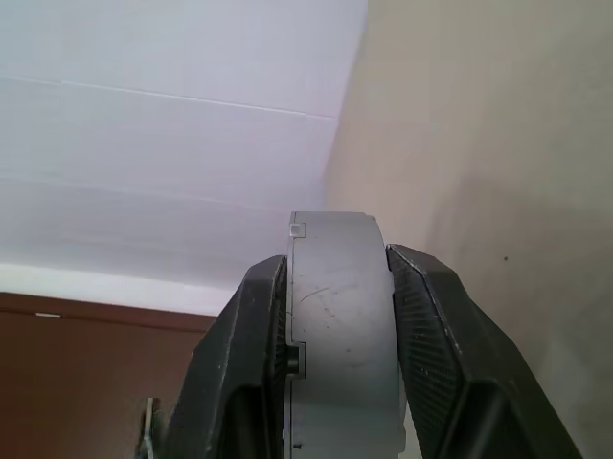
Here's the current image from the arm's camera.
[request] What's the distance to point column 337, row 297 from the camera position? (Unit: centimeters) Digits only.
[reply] 8.2
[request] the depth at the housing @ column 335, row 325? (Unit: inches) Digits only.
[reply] 3.1
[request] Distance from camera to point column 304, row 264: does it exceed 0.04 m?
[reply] yes
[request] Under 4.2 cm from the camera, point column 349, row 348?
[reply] no
